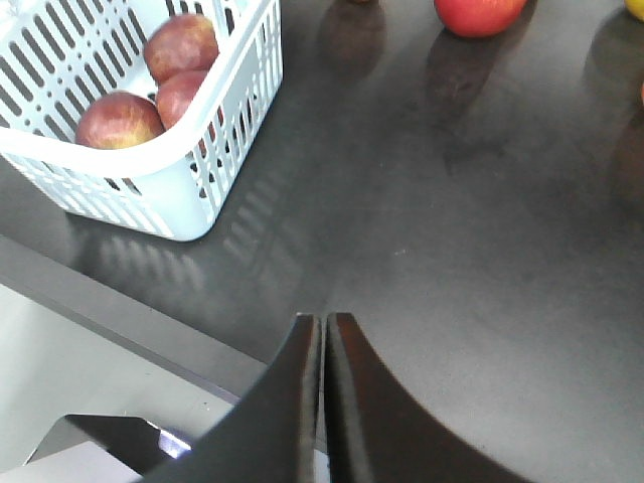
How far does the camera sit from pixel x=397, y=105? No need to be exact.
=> 0.47 meters
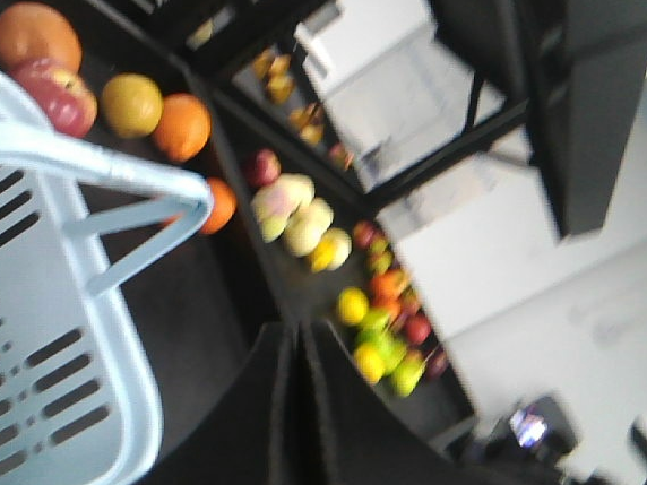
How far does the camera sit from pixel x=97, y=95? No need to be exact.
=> 0.74 meters
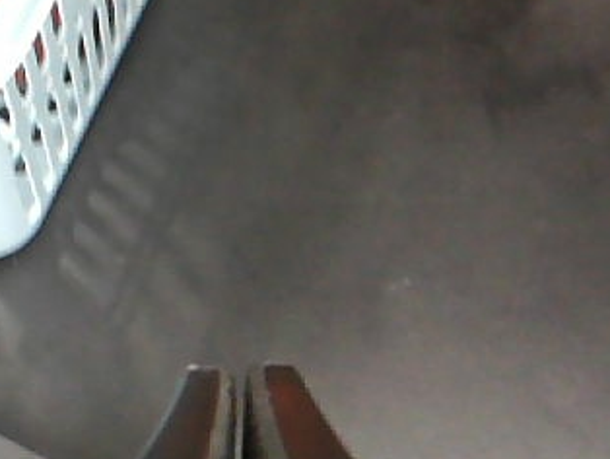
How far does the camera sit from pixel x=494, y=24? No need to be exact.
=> 0.46 meters
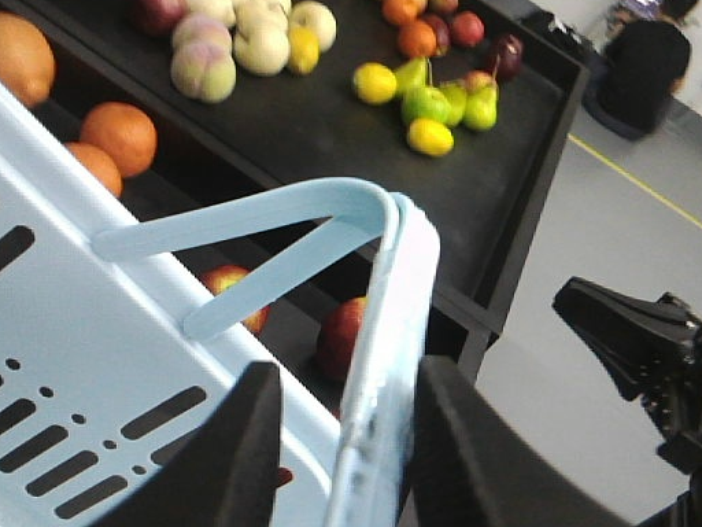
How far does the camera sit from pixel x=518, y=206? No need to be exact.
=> 1.06 meters
